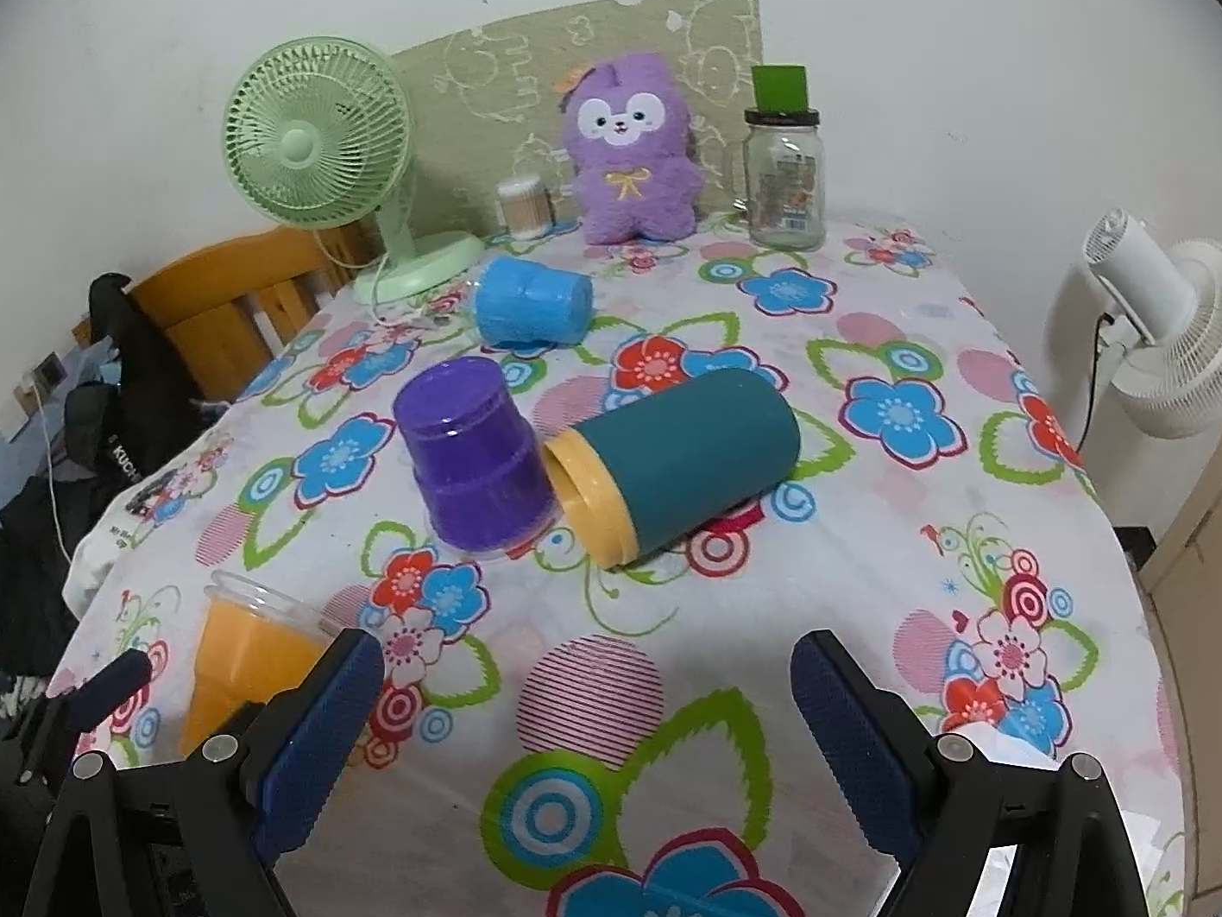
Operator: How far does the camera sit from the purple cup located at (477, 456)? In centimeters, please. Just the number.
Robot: 22.6
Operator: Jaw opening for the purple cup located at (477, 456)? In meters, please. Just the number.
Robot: 0.059
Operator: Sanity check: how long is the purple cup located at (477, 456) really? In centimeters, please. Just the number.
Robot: 9.3
